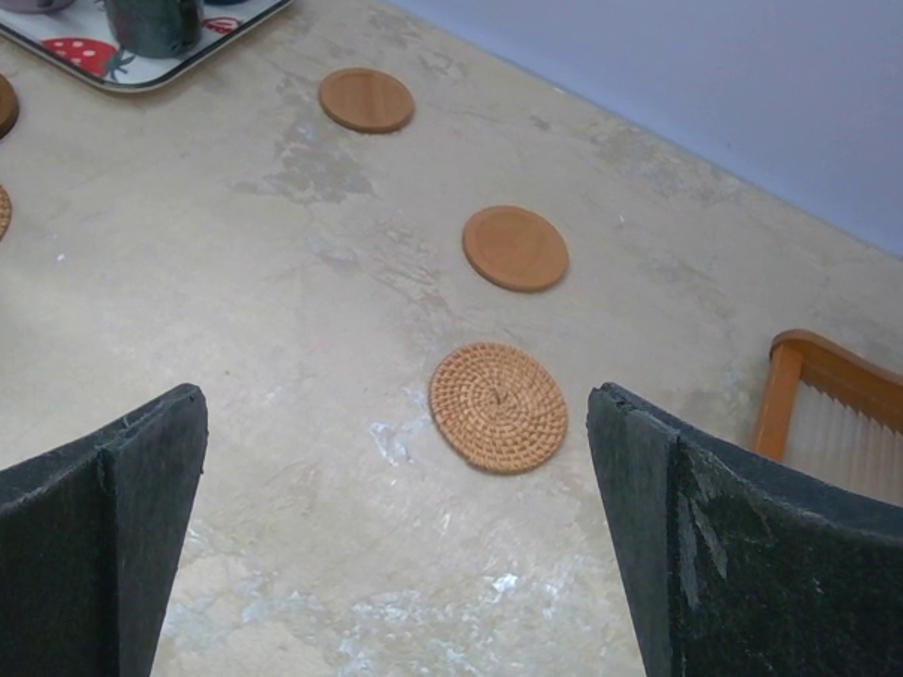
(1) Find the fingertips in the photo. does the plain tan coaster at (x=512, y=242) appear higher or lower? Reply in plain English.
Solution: The plain tan coaster at (x=512, y=242) is higher in the photo.
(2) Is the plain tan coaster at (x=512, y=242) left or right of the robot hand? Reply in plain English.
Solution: For alignment with the plain tan coaster at (x=512, y=242), the direction of travel is right.
